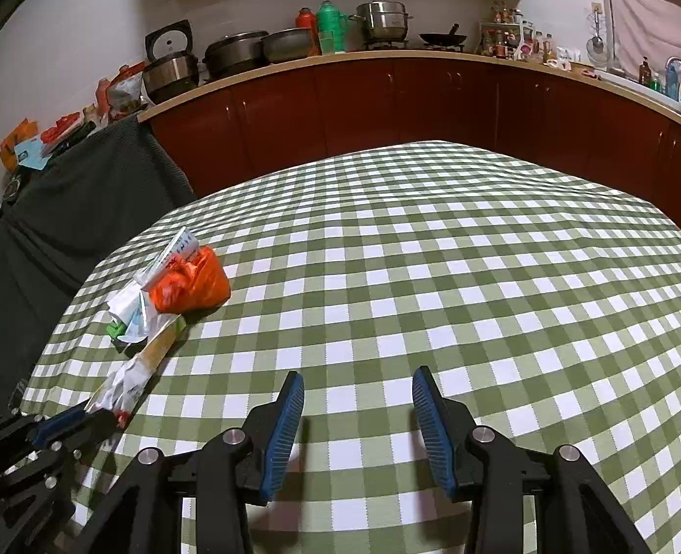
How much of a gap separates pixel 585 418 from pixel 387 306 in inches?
5.24

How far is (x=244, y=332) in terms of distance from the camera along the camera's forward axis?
180mm

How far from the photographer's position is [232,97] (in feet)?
3.23

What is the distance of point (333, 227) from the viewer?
250mm

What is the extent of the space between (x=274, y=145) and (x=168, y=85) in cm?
58.7

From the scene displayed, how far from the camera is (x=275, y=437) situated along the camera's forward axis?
7.6 cm

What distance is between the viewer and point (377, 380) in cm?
14.3

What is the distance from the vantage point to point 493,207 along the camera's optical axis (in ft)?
0.84

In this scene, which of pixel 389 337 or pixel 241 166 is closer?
pixel 389 337

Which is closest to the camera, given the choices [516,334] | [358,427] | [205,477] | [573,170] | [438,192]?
[205,477]

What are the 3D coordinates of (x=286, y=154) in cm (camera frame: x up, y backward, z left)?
(53.2, -121.7, 23.8)

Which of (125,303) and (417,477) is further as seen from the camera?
(125,303)

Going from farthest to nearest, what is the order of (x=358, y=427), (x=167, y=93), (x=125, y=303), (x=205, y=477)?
(x=167, y=93) → (x=125, y=303) → (x=358, y=427) → (x=205, y=477)

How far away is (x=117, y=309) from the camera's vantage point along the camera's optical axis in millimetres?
181

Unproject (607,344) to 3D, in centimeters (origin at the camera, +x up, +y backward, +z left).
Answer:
(-3.7, -12.6, -16.3)

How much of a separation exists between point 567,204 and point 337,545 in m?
0.35

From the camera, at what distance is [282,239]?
0.25 metres

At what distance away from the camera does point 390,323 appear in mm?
170

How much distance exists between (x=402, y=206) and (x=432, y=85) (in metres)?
1.37

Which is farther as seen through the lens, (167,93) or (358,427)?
(167,93)

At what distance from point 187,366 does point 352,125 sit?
1310 mm

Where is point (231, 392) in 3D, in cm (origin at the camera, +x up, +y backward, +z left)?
(-6.2, -14.8, 6.0)

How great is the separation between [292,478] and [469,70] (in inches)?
70.51
